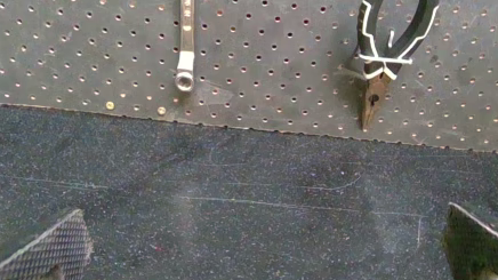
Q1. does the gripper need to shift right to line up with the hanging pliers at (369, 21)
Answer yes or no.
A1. yes

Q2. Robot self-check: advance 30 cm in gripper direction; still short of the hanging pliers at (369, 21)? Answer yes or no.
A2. no

